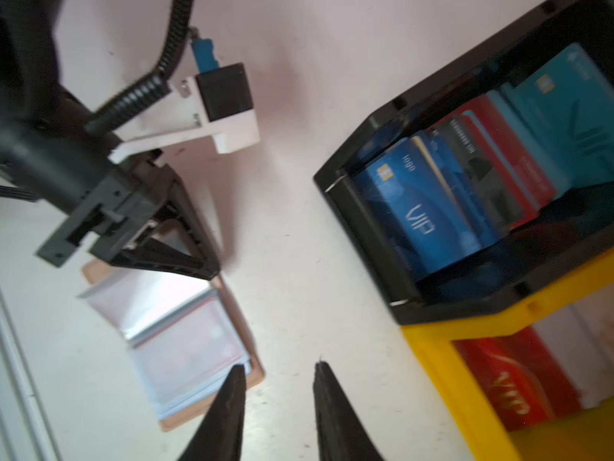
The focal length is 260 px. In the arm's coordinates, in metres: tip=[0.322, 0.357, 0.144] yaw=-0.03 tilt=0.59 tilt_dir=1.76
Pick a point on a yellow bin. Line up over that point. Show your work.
Yellow bin: pixel (444, 359)
Spot straight below the gripper: (298, 309)
Gap right in the image ≈ 0.097 m
Gap up in the image ≈ -0.021 m
Image right, in the arm's axes = (cos(yaw), sin(yaw)) = (cos(-0.03), sin(-0.03)) = (1.000, -0.030)
Image up, in the arm's axes = (-sin(yaw), cos(yaw)) = (0.030, 1.000)
Move = gap right · image right + gap up · image up = 0.097 · (1.000, -0.030) + (-0.021) · (0.030, 1.000) = (0.096, -0.024) m
Goal = tip + move = (0.322, 0.357) + (0.096, -0.024) = (0.418, 0.333) m
Distance to move = √(0.096² + (-0.024)²) = 0.099 m
Lined up to begin with (within 0.02 m)? 0.099 ≥ 0.02, so no
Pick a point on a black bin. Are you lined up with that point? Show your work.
Black bin: pixel (456, 295)
Spot straight below the gripper: (298, 309)
Gap right in the image ≈ 0.097 m
Gap up in the image ≈ 0.020 m
Image right, in the arm's axes = (cos(yaw), sin(yaw)) = (cos(-0.03), sin(-0.03)) = (1.000, -0.030)
Image up, in the arm's axes = (-sin(yaw), cos(yaw)) = (0.030, 1.000)
Move = gap right · image right + gap up · image up = 0.097 · (1.000, -0.030) + 0.020 · (0.030, 1.000) = (0.098, 0.017) m
Goal = tip + move = (0.322, 0.357) + (0.098, 0.017) = (0.420, 0.374) m
Distance to move = √(0.098² + 0.017²) = 0.099 m
Lined up (within 0.02 m)? 0.099 ≥ 0.02, so no
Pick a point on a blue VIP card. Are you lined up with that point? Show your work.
Blue VIP card: pixel (420, 215)
Spot straight below the gripper: (298, 309)
Gap right in the image ≈ 0.093 m
Gap up in the image ≈ 0.070 m
Image right, in the arm's axes = (cos(yaw), sin(yaw)) = (cos(-0.03), sin(-0.03)) = (1.000, -0.030)
Image up, in the arm's axes = (-sin(yaw), cos(yaw)) = (0.030, 1.000)
Move = gap right · image right + gap up · image up = 0.093 · (1.000, -0.030) + 0.070 · (0.030, 1.000) = (0.095, 0.067) m
Goal = tip + move = (0.322, 0.357) + (0.095, 0.067) = (0.417, 0.424) m
Distance to move = √(0.095² + 0.067²) = 0.116 m
Lined up (within 0.02 m)? 0.116 ≥ 0.02, so no
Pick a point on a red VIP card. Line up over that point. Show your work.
Red VIP card: pixel (507, 387)
Spot straight below the gripper: (298, 309)
Gap right in the image ≈ 0.151 m
Gap up in the image ≈ -0.046 m
Image right, in the arm's axes = (cos(yaw), sin(yaw)) = (cos(-0.03), sin(-0.03)) = (1.000, -0.030)
Image up, in the arm's axes = (-sin(yaw), cos(yaw)) = (0.030, 1.000)
Move = gap right · image right + gap up · image up = 0.151 · (1.000, -0.030) + (-0.046) · (0.030, 1.000) = (0.150, -0.051) m
Goal = tip + move = (0.322, 0.357) + (0.150, -0.051) = (0.472, 0.306) m
Distance to move = √(0.150² + (-0.051)²) = 0.158 m
Lined up to begin with (within 0.02 m)? 0.158 ≥ 0.02, so no
